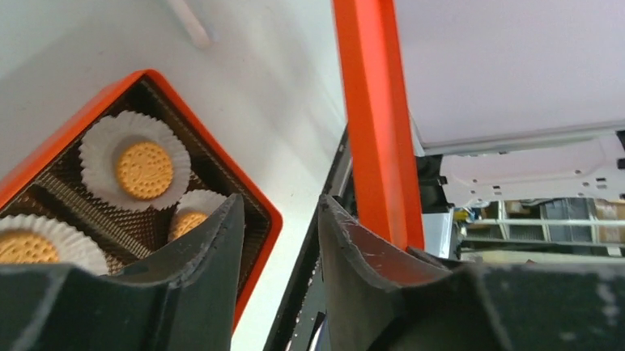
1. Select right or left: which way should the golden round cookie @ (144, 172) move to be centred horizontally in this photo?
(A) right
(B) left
A
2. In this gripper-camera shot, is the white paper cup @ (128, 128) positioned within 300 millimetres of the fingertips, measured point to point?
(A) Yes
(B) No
A
